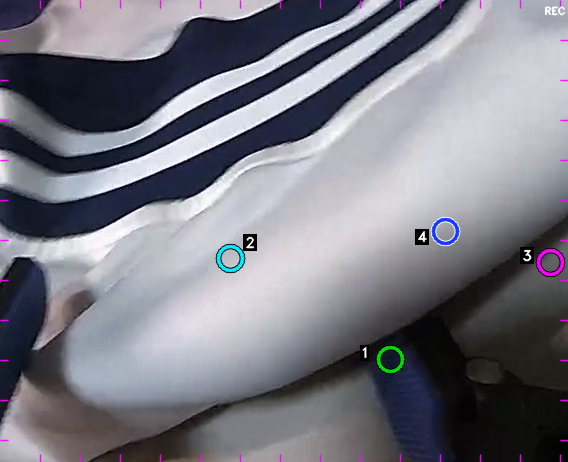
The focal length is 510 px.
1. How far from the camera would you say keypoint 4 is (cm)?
The depth is 8.7 centimeters.
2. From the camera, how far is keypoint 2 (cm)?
It's roughly 9.9 centimeters from the lens.
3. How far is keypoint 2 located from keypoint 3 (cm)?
~6.8 centimeters
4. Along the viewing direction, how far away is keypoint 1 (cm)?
It's about 9.7 centimeters away.
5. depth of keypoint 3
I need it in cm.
I'd say 10.0 centimeters.
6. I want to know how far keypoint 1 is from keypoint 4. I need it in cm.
My estimate is 2.7 centimeters.
